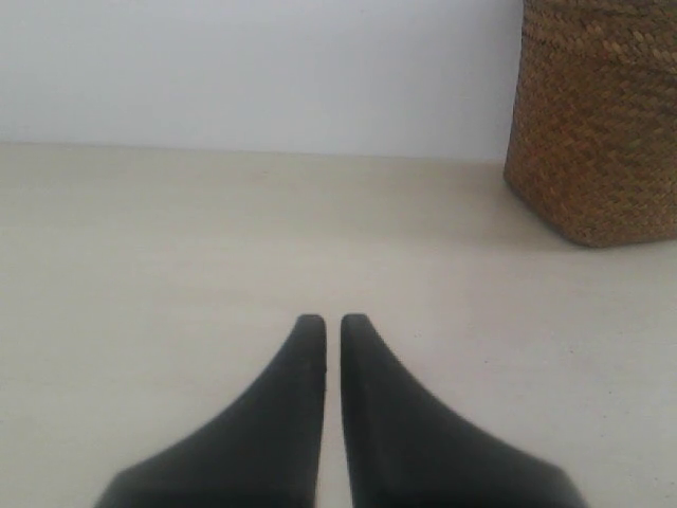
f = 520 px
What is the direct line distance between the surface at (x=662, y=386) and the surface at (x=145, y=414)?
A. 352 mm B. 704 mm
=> A. 352 mm
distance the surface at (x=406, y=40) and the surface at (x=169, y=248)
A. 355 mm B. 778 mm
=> A. 355 mm
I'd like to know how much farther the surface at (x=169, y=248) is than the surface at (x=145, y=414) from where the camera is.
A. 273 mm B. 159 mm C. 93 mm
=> B. 159 mm
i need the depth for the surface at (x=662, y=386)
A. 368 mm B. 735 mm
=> A. 368 mm
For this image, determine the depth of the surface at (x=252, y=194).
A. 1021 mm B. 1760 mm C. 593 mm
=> C. 593 mm
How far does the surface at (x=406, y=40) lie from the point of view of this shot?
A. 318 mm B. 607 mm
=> B. 607 mm
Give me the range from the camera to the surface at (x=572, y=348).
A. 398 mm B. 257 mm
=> A. 398 mm
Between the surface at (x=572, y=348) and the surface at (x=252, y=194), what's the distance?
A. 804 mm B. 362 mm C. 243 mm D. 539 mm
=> B. 362 mm
